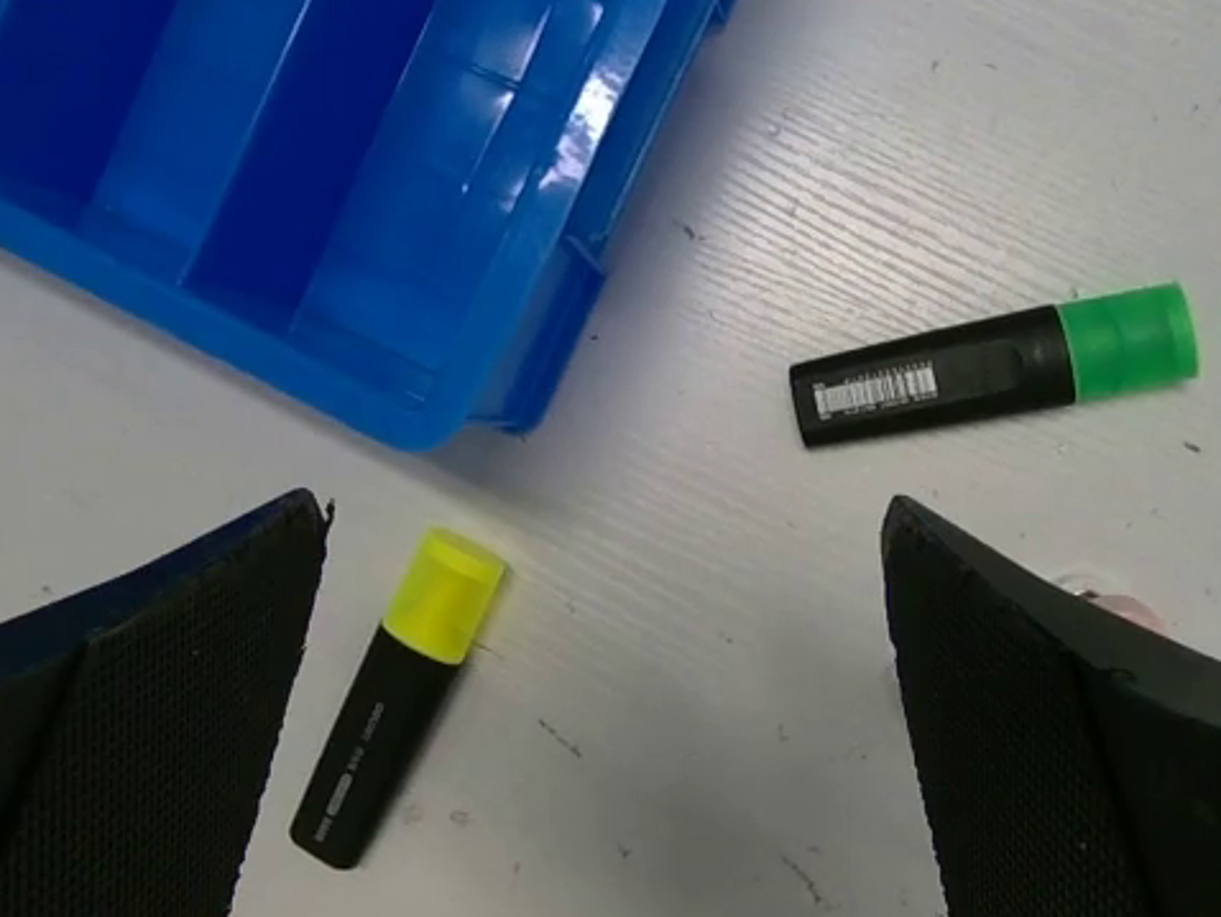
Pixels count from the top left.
61 mm wide hole, the yellow-capped marker @ (397,698) pass or not
Yes.
How long is the yellow-capped marker @ (397,698), measured along its longest visible side? Use a full sentence.
Taking its longest dimension, the yellow-capped marker @ (397,698) measures about 105 mm.
Not the pixel distance, the real one: how far is the green-capped marker @ (1000,366) from the yellow-capped marker @ (397,698)? Use a full sentence.
Taking depth into account, the green-capped marker @ (1000,366) and the yellow-capped marker @ (397,698) are 193 mm apart.
